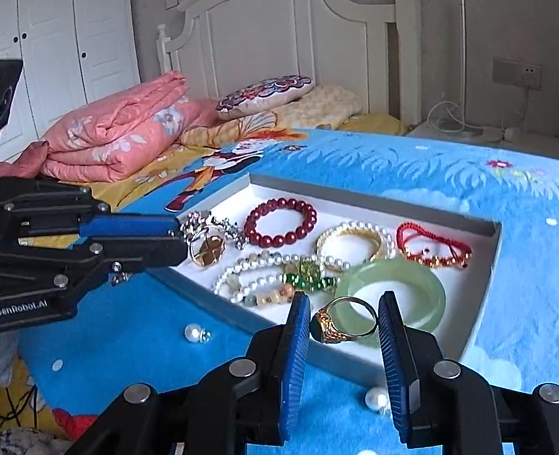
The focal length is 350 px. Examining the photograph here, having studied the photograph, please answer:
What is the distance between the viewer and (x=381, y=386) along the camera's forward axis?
0.586 feet

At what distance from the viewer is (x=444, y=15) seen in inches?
36.48

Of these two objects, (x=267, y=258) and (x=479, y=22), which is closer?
(x=267, y=258)

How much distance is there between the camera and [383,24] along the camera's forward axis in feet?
3.464

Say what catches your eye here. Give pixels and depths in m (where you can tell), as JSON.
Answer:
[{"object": "gold ring", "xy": [341, 323]}, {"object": "white headboard", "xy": [285, 33], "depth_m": 1.320}, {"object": "green jade bangle", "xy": [397, 286]}]

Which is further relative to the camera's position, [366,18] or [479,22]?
[366,18]

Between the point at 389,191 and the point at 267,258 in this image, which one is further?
the point at 389,191

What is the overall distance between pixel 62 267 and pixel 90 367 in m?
0.150

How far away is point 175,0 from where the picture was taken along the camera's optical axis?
168.2 centimetres

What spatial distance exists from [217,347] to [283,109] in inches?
39.21

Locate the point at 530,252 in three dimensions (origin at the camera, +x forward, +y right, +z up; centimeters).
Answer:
(25.3, 22.4, -2.5)

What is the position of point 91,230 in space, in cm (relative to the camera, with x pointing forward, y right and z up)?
(17.5, -10.7, -0.2)

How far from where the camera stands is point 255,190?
0.423 m

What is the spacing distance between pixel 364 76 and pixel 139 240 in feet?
4.114

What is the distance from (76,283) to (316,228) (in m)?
0.252

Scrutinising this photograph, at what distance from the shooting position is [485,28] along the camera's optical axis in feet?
2.824

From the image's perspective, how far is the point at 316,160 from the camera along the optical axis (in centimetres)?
51.4

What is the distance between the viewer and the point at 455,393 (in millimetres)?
65
